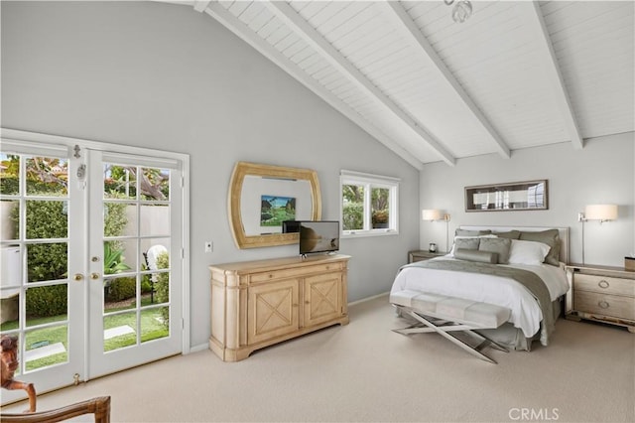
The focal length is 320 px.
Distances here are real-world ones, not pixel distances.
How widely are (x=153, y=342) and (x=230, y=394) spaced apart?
3.49ft

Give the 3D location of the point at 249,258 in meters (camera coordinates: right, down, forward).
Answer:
(-0.80, 0.55, 3.74)

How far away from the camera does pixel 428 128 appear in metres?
5.04

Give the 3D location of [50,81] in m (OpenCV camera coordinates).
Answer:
(-2.12, -1.03, 2.53)

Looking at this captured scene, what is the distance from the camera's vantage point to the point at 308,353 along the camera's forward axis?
128 inches

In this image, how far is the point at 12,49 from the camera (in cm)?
238

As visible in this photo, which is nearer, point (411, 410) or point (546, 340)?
point (411, 410)

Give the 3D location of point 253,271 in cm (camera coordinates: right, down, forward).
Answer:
(-64, 60, 319)

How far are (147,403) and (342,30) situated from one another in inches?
150

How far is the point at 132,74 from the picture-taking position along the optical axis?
293cm

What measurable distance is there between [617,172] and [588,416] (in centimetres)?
364

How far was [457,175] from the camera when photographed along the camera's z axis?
5.88m

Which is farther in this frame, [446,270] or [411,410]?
[446,270]

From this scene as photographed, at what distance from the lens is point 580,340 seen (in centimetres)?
357

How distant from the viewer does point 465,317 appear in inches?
123

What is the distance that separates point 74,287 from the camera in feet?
8.71

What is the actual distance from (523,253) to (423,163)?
261 cm

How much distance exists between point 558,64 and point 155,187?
427cm

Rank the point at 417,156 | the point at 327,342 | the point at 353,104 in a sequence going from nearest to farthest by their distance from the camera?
the point at 327,342
the point at 353,104
the point at 417,156

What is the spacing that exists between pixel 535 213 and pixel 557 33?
9.55 ft

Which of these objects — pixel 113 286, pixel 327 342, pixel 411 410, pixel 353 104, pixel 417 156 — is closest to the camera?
pixel 411 410

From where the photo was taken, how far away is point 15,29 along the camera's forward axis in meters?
2.39

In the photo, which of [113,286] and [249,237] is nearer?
[113,286]
